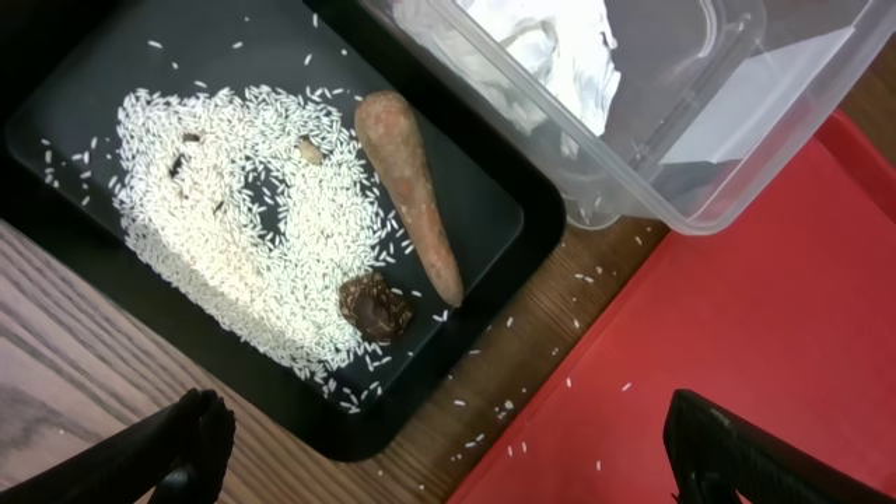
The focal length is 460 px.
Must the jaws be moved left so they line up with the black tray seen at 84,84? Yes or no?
Yes.
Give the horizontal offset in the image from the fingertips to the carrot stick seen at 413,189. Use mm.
Left: 18 millimetres.
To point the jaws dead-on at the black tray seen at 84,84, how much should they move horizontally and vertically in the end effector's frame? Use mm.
Left: 193 millimetres, then up: 48 millimetres.
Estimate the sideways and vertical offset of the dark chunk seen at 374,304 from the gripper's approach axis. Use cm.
Left: 4.0 centimetres, then down: 6.1 centimetres.
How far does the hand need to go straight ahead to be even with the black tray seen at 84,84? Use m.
~0.183 metres.
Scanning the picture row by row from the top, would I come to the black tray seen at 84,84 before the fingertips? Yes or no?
Yes.
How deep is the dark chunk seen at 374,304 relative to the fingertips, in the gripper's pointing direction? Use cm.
~13.8 centimetres.
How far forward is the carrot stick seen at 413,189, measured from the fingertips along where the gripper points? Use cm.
~16.2 centimetres.
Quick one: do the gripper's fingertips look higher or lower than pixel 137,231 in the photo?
Lower.
